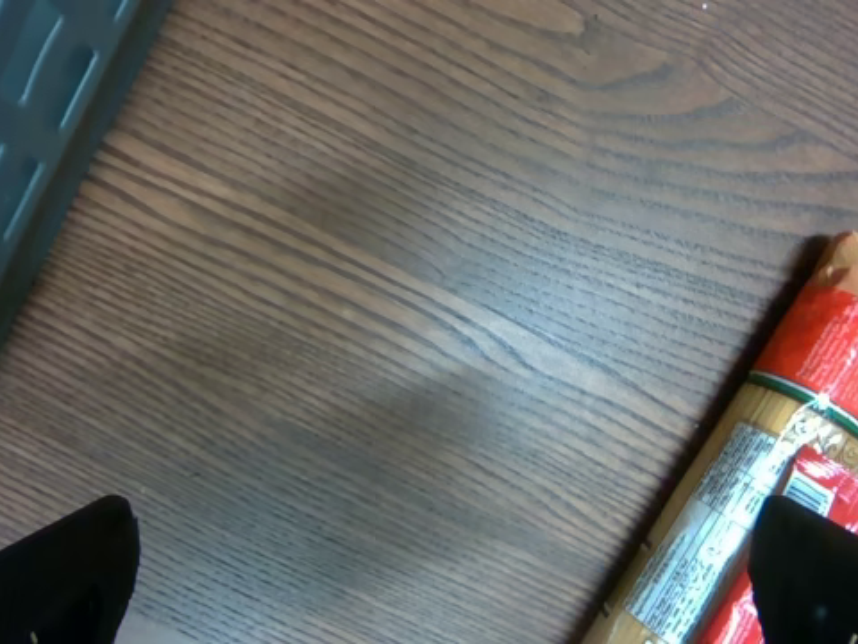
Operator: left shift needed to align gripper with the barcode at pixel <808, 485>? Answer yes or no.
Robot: No
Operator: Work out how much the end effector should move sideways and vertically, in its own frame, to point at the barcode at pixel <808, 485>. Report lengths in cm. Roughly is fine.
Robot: 13 right / 6 down
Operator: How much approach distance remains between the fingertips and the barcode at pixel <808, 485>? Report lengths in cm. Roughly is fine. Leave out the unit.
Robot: 8
